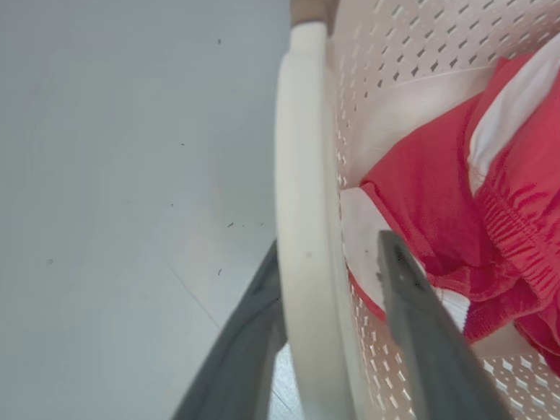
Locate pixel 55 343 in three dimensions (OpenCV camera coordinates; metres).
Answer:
(-0.146, 0.087, 0.262)

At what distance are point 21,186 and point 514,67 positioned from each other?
1.001 ft

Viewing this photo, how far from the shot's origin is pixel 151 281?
0.827 ft

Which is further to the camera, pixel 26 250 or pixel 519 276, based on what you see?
pixel 26 250

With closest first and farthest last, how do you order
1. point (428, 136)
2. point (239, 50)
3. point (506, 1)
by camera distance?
point (506, 1) < point (428, 136) < point (239, 50)

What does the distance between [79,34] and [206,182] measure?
0.126 m

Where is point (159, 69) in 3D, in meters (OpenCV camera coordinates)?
(-0.077, -0.091, 0.239)

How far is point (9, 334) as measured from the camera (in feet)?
0.871

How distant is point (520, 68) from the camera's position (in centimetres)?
15.2

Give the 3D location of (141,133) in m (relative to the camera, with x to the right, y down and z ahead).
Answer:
(-0.088, -0.050, 0.244)

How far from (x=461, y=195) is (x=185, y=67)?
0.616ft

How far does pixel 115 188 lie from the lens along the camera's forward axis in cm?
25.0

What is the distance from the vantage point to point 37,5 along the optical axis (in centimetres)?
24.5

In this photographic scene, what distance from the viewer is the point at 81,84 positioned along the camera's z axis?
0.246 metres

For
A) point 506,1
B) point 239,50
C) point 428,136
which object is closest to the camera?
point 506,1

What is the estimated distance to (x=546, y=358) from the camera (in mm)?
186

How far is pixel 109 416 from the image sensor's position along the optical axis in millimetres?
261

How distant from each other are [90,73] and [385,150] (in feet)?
0.641

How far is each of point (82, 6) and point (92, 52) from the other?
30 millimetres

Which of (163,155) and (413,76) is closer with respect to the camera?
(413,76)

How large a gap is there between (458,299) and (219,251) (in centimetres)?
15.1

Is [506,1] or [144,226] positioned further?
[144,226]

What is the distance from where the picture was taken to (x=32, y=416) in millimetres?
268
